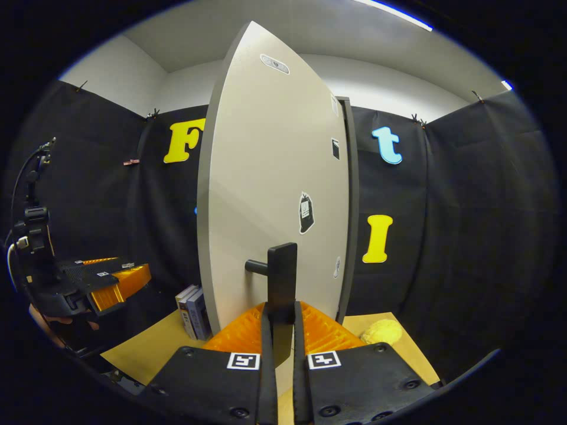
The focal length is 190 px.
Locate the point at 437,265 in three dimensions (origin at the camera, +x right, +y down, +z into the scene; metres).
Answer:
(0.783, 0.295, 0.679)

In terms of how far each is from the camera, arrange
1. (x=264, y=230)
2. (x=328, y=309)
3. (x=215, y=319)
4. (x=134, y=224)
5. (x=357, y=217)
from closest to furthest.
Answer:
(x=215, y=319) → (x=264, y=230) → (x=328, y=309) → (x=357, y=217) → (x=134, y=224)

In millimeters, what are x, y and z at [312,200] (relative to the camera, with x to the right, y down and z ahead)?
(33, -15, 216)

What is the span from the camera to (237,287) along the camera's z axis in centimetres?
11.8

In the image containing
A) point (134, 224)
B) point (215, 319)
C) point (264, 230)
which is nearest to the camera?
point (215, 319)

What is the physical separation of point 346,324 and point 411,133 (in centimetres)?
119.6

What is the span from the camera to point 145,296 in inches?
29.64

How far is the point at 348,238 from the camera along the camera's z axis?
1.171 ft

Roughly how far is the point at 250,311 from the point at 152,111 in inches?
50.76

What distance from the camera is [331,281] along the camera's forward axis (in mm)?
289

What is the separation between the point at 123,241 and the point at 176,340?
66.4 cm

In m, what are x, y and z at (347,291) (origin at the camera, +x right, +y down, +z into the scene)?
(0.143, 0.198, 0.365)

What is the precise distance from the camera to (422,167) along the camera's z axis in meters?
0.824

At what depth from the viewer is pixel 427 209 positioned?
815 millimetres

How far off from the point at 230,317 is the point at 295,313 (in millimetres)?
45

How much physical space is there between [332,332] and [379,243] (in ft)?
3.002

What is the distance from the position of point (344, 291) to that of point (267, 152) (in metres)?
0.364

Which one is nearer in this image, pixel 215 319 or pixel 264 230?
pixel 215 319

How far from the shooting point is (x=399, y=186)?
0.842 m

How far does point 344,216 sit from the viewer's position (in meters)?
0.330

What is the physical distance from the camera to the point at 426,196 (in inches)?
32.61

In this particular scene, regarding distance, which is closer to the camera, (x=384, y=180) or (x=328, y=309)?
(x=328, y=309)

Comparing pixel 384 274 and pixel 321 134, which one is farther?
pixel 384 274
